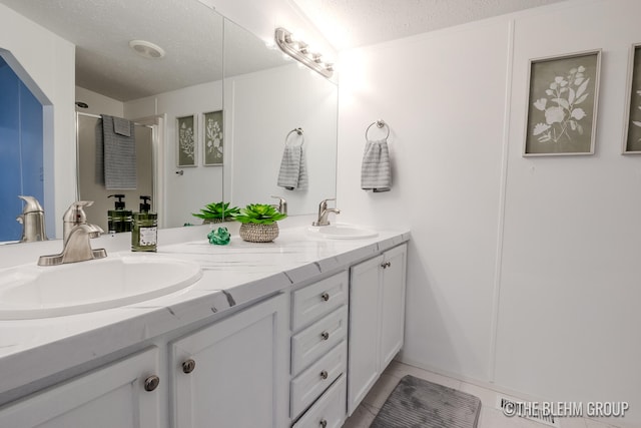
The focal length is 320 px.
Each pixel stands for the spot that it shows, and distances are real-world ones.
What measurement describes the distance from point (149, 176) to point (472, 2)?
5.55 feet

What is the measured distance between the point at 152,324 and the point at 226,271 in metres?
0.32

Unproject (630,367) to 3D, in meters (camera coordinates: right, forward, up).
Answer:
(1.42, 1.44, -0.70)

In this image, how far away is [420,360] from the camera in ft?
6.31

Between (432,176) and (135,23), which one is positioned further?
(432,176)

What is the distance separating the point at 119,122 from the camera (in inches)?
41.8

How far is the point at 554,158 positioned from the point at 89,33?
1957 millimetres

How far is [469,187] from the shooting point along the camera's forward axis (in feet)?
5.70

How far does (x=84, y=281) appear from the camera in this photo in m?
0.85

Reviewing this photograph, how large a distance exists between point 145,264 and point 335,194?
1.41 meters

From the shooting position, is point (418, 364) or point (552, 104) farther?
point (418, 364)

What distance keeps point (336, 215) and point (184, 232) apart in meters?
1.11

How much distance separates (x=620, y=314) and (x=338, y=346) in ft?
4.37

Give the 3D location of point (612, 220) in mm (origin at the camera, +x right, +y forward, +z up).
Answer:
(1338, 1444, -28)

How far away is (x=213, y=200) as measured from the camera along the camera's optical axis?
1.42 meters

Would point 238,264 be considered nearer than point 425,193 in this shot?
Yes

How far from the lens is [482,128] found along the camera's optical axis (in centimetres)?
169

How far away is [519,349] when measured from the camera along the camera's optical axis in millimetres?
1657

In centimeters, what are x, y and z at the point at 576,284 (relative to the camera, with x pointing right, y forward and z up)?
(124, 153, -34)

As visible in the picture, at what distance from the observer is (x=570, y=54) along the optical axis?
148cm

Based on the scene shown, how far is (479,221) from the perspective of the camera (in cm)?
172

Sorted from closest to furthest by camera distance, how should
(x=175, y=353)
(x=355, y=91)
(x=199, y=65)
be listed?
(x=175, y=353) → (x=199, y=65) → (x=355, y=91)

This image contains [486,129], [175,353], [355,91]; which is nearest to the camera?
[175,353]
